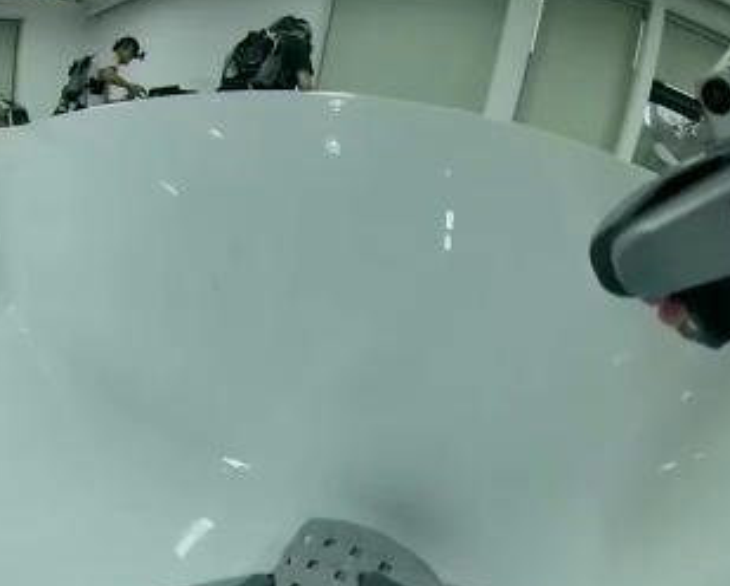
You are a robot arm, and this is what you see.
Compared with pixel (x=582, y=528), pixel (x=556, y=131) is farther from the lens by 2328 mm.
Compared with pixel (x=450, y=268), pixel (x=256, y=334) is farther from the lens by 79 mm.
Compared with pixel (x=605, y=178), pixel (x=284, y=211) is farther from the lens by 104 mm.
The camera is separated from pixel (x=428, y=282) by 358 mm.
